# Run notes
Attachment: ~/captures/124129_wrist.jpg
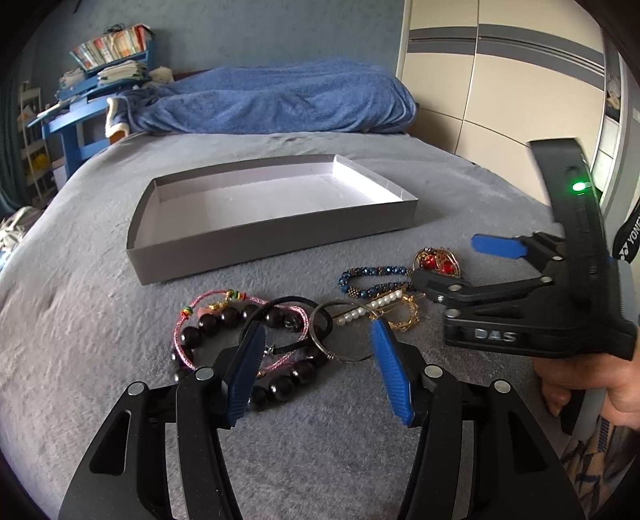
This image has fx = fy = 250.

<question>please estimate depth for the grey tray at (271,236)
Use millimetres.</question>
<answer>194 millimetres</answer>
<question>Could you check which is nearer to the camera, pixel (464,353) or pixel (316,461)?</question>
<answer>Pixel (316,461)</answer>
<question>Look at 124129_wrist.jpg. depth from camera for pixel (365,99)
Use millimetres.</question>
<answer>867 millimetres</answer>
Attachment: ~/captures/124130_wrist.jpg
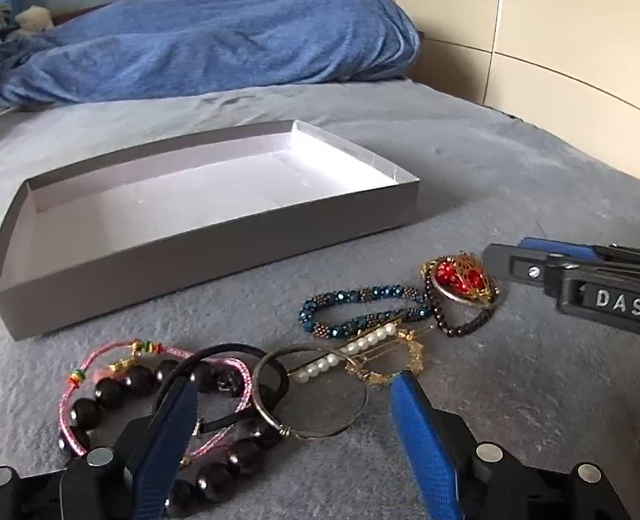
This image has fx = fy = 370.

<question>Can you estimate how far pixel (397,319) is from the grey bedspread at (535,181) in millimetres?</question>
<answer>370 millimetres</answer>
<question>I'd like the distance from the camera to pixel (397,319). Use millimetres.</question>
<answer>187 millimetres</answer>
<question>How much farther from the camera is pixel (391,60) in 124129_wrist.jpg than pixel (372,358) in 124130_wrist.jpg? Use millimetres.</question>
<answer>1309 millimetres</answer>
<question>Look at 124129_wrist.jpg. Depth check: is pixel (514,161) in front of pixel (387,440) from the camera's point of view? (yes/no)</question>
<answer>No</answer>
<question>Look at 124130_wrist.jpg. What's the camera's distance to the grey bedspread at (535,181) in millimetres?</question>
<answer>425 millimetres</answer>
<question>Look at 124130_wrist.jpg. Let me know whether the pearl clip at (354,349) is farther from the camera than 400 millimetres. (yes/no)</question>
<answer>No</answer>
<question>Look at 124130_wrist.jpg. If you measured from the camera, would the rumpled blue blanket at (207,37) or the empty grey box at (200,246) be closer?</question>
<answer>The empty grey box</answer>
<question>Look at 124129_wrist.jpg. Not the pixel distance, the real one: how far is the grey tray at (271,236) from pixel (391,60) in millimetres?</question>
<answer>2216 millimetres</answer>
